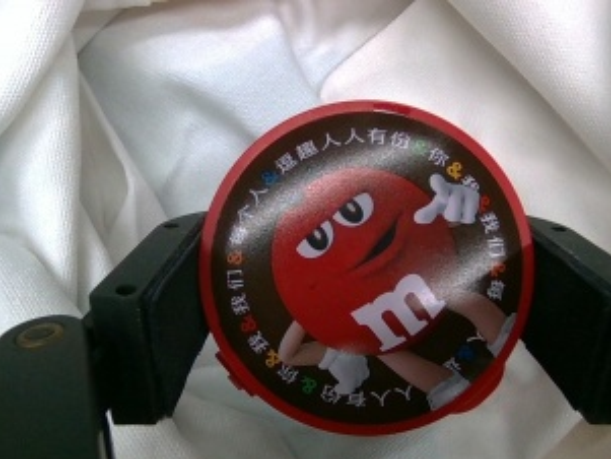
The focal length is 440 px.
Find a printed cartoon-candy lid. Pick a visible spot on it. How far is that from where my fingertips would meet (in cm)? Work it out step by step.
Where the fingertips would meet: at (370, 251), depth ≈ 11.2 cm
Printed cartoon-candy lid: at (368, 256), depth ≈ 7.3 cm
Forward = object depth − fingertip depth = 7.3 − 11.2 = -3.9 cm
Right of the fingertips ≈ -0.4 cm
Down from the fingertips ≈ 0.0 cm
Distance = √(forward² + right² + down²) = √((-3.9)² + (-0.4)² + 0.0²) = 3.9 cm
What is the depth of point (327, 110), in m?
0.076
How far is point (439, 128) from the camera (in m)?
0.076
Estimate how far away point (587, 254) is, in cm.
8.0
